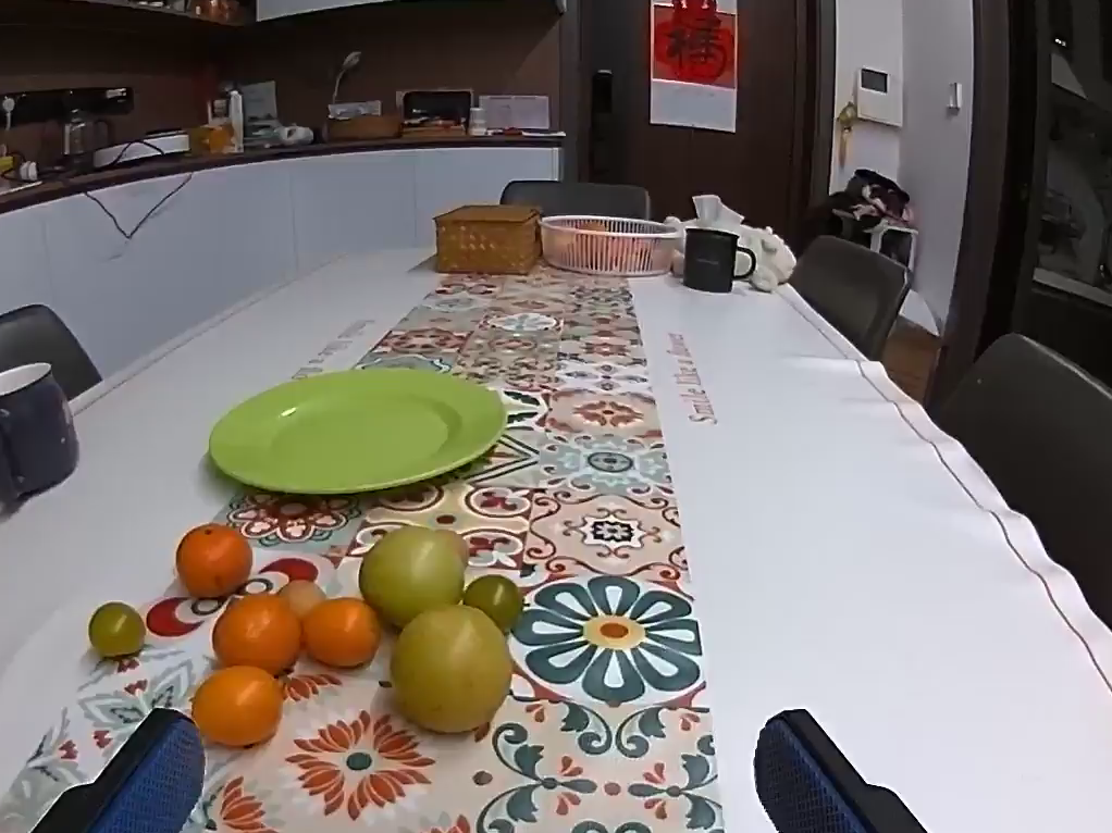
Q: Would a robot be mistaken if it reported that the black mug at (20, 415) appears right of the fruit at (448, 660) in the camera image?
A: yes
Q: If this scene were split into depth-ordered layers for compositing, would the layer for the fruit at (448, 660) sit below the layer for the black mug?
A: no
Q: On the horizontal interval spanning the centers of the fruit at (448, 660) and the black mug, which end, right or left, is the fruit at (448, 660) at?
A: right
